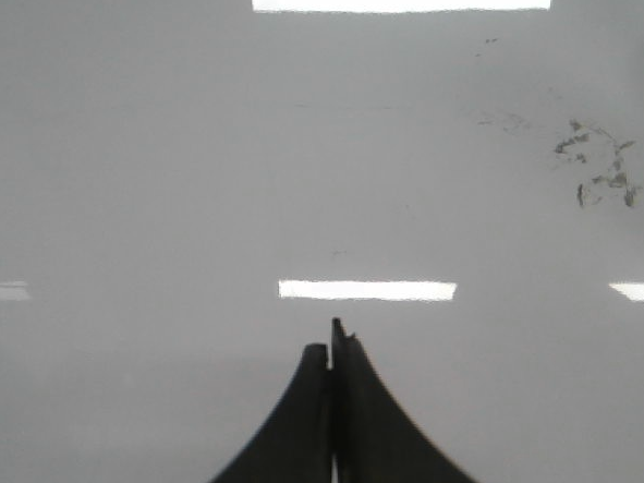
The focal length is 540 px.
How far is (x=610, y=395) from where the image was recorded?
1.058ft

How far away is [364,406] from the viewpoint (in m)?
0.085

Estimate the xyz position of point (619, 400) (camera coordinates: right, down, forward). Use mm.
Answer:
(177, 95, 322)

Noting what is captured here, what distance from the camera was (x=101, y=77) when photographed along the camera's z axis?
35.5cm

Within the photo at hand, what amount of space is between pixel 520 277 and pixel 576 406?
0.082 m

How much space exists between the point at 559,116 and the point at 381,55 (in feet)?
0.404

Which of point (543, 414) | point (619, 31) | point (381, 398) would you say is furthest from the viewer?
point (619, 31)

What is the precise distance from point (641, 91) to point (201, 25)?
29.6 centimetres

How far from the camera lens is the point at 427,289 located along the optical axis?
0.334 m

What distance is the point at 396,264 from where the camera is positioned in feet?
1.103

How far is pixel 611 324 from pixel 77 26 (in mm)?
392

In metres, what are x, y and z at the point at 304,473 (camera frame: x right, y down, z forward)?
(-0.002, 0.029, 0.069)

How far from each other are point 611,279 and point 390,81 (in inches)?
7.39

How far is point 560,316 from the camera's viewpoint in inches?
12.99

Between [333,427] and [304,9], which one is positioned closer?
[333,427]

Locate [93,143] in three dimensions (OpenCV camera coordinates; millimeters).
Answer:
(-147, -63, 349)

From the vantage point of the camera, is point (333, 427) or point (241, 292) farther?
point (241, 292)

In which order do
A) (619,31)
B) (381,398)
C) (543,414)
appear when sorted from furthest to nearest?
(619,31), (543,414), (381,398)

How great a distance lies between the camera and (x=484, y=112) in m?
0.352

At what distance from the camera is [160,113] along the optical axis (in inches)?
13.84

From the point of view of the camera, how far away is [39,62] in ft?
1.172

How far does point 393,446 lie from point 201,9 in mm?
355

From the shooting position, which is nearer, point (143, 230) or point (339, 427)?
point (339, 427)
